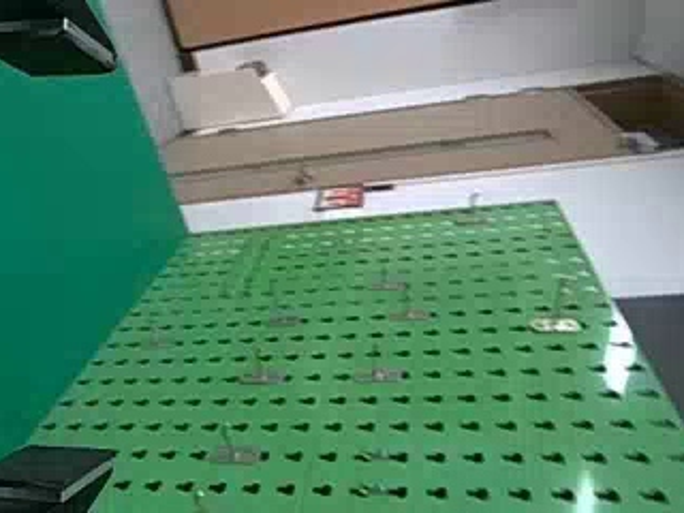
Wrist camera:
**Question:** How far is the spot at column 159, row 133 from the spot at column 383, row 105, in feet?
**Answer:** It's about 4.2 ft.

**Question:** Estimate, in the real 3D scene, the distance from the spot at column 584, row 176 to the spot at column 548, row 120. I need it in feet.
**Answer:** It comes to 1.8 ft.

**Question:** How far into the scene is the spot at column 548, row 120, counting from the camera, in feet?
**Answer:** About 6.2 ft.

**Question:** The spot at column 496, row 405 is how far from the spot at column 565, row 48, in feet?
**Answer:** approx 7.8 ft

